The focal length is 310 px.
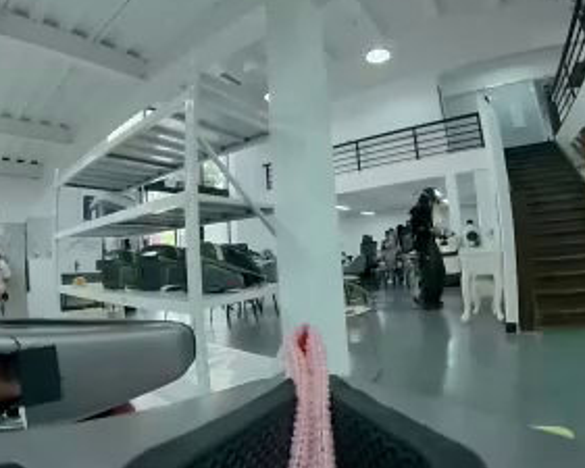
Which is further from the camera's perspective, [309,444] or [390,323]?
[390,323]

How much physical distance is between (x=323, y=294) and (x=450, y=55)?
6084 millimetres

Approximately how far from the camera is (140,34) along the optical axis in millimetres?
2041

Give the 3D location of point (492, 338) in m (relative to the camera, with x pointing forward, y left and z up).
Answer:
(2.297, -1.662, -0.887)

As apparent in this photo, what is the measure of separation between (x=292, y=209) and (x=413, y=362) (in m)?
1.547

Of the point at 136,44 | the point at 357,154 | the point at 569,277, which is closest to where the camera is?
the point at 136,44

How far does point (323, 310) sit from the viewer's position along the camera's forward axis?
1415mm

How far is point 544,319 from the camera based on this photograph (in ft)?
7.405

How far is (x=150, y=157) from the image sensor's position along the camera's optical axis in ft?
6.100

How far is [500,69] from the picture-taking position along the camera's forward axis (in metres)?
4.908

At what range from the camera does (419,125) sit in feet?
20.057

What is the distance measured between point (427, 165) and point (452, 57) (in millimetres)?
2228

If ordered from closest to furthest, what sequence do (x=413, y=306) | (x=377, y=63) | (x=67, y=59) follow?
(x=67, y=59), (x=413, y=306), (x=377, y=63)

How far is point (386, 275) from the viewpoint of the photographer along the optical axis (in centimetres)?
583.8

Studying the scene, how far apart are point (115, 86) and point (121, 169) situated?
1329mm

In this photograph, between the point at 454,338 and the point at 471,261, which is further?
the point at 471,261

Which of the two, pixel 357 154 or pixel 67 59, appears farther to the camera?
pixel 357 154

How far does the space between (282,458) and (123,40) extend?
2.851 m

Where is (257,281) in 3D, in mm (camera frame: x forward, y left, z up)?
(1574, 178, -240)

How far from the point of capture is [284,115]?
1482 mm

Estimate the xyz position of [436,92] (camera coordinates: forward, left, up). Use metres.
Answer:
(5.853, -2.972, 2.959)

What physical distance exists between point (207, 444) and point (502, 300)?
11.397 feet

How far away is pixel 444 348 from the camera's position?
2309mm
